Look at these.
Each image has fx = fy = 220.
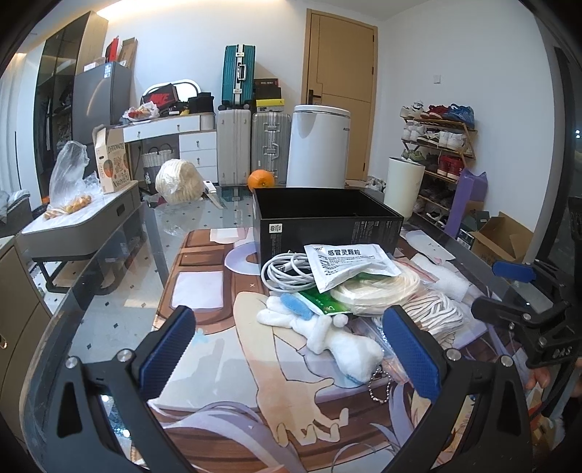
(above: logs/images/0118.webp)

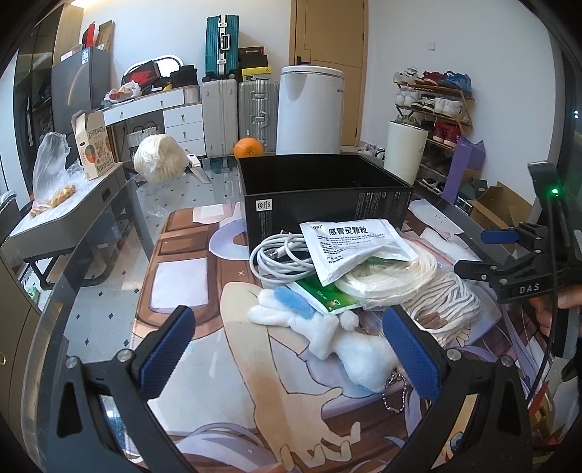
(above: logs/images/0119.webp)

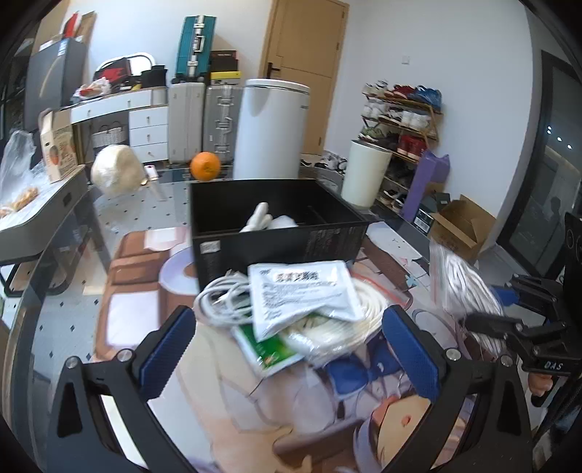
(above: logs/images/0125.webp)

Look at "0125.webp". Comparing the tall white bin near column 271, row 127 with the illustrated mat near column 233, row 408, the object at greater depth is the tall white bin.
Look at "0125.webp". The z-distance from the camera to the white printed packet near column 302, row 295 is 168mm.
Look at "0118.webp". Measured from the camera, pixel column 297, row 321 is 184mm away.
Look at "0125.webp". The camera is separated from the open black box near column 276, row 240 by 192mm.
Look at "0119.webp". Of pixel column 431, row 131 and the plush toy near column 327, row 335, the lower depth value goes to the plush toy near column 327, row 335.
